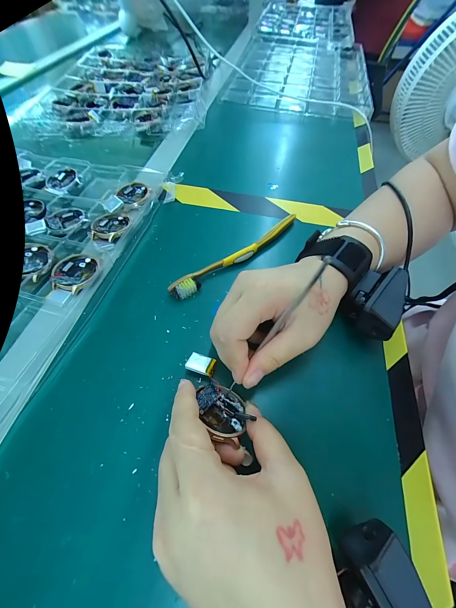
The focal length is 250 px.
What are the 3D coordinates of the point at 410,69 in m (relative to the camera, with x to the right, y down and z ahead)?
(0.384, -0.493, 0.518)

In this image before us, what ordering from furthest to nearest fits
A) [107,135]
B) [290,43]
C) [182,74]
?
[290,43] → [182,74] → [107,135]

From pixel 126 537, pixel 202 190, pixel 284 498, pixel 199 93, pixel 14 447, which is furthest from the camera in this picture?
pixel 199 93

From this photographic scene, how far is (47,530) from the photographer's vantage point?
6.01 inches

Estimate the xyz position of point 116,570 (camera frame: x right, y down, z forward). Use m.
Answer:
(-0.066, 0.157, 0.145)

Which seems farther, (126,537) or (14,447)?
(14,447)

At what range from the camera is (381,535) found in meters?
0.129

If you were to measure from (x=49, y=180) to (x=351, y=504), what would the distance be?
0.494 metres

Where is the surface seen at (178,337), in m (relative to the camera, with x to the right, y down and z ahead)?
(-0.045, 0.031, 0.224)

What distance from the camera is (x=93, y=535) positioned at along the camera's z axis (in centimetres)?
15.2

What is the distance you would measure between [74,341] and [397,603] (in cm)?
26.1

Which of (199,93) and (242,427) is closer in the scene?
(242,427)

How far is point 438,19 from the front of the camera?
1600mm

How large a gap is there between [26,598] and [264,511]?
149 mm

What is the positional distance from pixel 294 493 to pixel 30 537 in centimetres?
16.5

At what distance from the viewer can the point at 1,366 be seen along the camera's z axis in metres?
0.204

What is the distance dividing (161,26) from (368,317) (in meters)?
1.203

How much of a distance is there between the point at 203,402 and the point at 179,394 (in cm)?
2.0

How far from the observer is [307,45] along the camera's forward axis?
682 mm

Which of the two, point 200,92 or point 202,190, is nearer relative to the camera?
point 202,190

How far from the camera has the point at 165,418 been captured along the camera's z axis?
0.618 feet

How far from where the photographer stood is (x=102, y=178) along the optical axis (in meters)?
0.357

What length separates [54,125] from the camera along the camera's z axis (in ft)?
1.386
